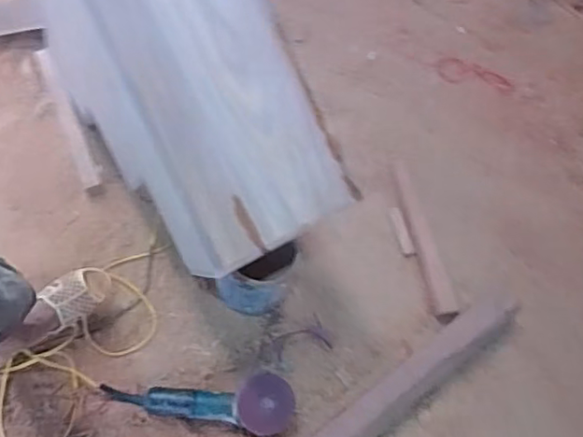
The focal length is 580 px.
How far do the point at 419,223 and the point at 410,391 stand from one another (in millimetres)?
432

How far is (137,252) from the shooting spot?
132.9cm

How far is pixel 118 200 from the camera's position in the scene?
1.38 m

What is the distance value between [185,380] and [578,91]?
1385mm

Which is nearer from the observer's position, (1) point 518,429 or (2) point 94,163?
(1) point 518,429

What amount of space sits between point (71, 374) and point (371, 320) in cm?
65.2

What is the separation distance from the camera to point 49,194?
1363 mm

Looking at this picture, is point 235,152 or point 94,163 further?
point 94,163

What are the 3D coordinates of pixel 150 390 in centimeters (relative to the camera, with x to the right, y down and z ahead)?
(-28.2, 34.6, 115.5)

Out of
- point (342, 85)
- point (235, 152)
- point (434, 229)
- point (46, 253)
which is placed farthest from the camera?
point (342, 85)

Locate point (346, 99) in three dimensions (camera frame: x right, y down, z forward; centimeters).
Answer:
(15.2, -33.0, 159.5)

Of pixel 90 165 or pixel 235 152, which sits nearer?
pixel 235 152

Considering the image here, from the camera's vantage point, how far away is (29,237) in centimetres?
131.3

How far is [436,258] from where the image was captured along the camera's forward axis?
1412 millimetres

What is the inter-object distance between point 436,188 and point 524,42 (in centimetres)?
65.3

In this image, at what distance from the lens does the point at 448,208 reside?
149.6 cm

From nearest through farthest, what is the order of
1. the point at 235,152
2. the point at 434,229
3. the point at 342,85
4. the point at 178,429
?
the point at 235,152 → the point at 178,429 → the point at 434,229 → the point at 342,85

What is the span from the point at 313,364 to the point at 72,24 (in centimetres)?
109.1

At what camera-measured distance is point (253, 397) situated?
1.13m

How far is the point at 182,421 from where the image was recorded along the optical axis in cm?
116.8

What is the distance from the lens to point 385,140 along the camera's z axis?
5.112ft

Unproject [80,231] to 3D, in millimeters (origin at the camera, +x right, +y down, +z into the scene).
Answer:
(-490, 29, 1338)

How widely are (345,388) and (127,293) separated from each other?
20.45 inches
